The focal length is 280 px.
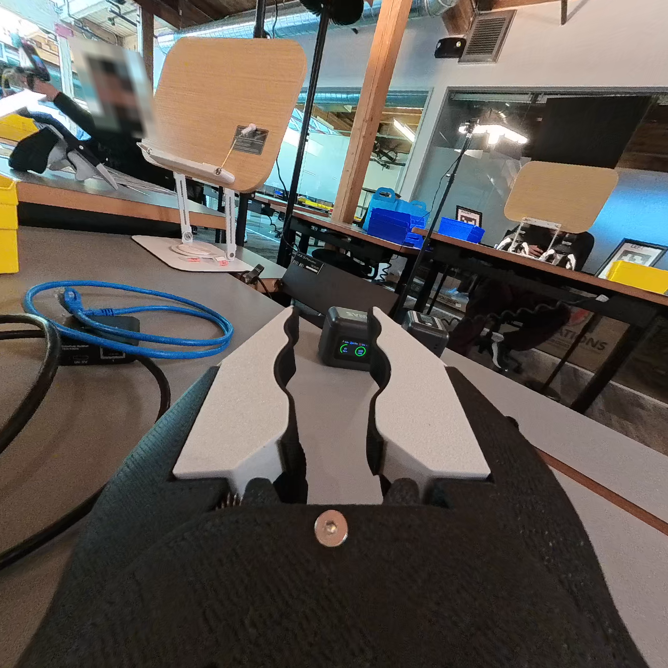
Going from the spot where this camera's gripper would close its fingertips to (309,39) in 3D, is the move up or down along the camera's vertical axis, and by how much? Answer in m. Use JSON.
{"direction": "up", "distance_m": 4.124}

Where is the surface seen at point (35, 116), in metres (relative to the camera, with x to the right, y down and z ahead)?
(-0.562, -0.409, 0.528)

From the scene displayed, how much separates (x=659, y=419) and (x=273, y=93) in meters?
3.508

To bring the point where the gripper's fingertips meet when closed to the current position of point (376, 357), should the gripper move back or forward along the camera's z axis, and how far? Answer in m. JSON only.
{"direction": "back", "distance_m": 0.047}

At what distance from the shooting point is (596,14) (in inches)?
96.51

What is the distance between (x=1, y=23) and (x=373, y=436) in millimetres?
7704

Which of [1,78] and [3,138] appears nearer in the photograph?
[1,78]

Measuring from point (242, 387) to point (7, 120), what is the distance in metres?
1.980

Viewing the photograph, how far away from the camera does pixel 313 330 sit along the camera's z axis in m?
0.404

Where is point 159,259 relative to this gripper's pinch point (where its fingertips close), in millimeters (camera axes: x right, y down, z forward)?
(-313, -120, 349)

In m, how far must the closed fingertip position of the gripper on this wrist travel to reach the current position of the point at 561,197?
1.489

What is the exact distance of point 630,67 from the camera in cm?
239.0

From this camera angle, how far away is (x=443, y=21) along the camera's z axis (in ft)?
10.073

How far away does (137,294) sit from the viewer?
1.181ft

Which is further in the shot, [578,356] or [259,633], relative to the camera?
[578,356]

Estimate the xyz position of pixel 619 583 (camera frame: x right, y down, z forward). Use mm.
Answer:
(179, 157, 176)

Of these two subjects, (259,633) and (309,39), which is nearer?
(259,633)

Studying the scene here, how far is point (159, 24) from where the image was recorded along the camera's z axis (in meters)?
4.838

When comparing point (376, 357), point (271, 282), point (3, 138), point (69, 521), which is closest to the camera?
point (376, 357)

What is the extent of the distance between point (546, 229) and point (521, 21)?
297.9 cm

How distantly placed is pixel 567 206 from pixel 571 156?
18.2 cm

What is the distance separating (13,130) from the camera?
1.209m

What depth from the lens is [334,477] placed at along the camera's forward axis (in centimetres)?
19.2

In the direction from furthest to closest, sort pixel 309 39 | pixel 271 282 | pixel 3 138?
1. pixel 309 39
2. pixel 3 138
3. pixel 271 282

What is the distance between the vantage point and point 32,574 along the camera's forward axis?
114 millimetres

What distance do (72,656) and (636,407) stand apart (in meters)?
3.584

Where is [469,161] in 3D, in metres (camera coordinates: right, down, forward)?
(1.600, -2.034, 3.300)
